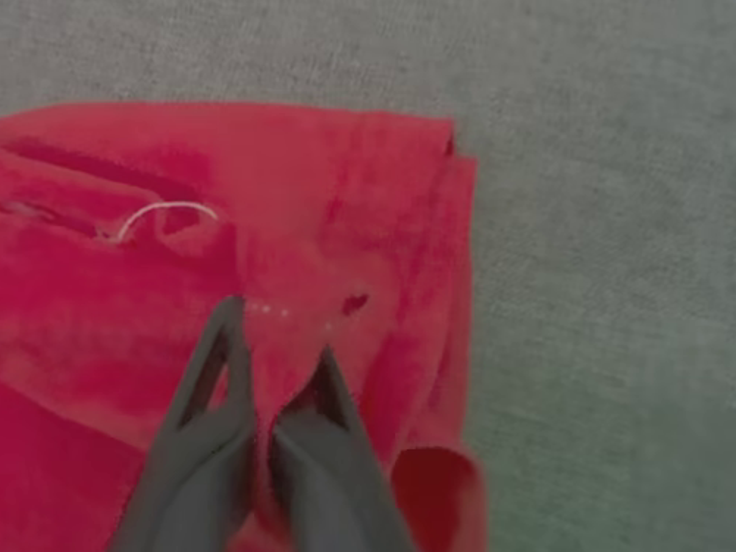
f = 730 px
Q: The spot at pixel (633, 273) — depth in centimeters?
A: It's 15.6 cm away.
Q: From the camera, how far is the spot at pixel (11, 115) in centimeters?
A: 15.6 cm from the camera.
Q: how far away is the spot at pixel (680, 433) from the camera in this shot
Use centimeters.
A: About 15.1 cm from the camera.
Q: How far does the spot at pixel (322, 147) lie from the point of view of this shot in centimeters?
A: Somewhere near 13.8 cm.
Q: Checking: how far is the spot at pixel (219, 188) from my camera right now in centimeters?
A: 13.3 cm, roughly.
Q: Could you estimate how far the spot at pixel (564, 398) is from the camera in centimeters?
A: Roughly 15.1 cm from the viewpoint.
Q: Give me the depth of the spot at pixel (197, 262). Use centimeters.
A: Looks like 13.0 cm.
